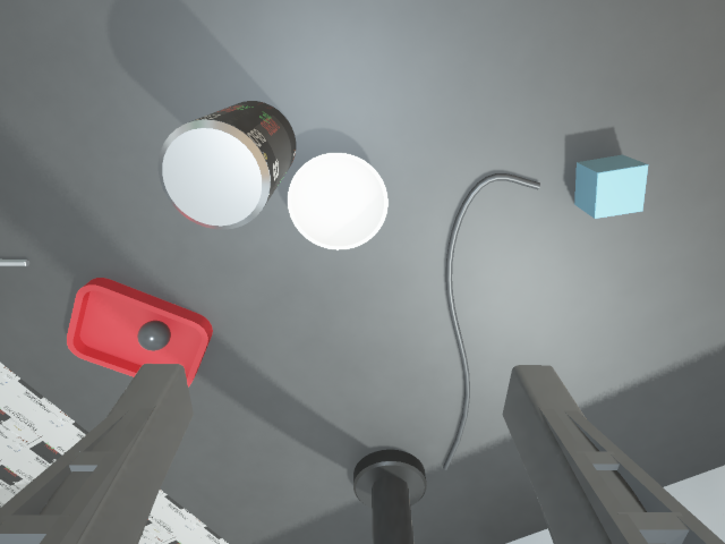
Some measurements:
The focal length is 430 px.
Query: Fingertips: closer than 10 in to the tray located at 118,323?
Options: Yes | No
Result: No
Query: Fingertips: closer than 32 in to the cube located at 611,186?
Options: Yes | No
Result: Yes
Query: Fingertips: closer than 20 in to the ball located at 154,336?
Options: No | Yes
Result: Yes
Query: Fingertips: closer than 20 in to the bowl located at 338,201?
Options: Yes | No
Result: Yes
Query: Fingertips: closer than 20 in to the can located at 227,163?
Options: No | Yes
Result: Yes
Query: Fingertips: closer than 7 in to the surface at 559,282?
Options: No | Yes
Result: No
